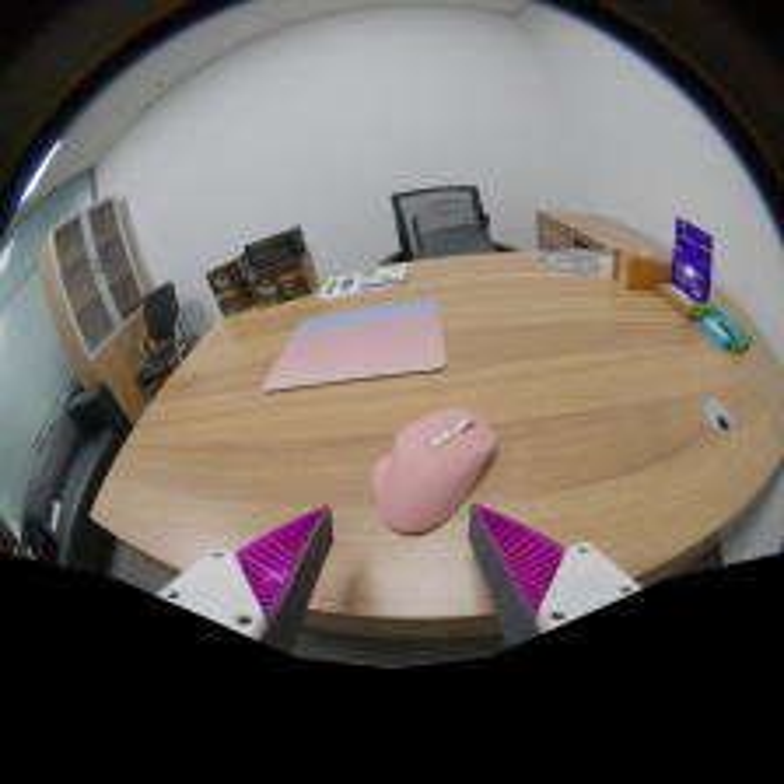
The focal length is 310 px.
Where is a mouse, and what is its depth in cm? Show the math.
Location: (435, 460)
Edges: (396, 442), (466, 495)
Apparent span = √((466 - 396)² + (495 - 442)²) = 88 px
Actual span ≈ 7.1 cm
Distance = focal length × actual span / apparent span = 310 × 7.1 / 88 = 25.0 cm
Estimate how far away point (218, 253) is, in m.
1.757
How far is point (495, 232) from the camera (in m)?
1.621
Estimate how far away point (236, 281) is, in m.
0.675
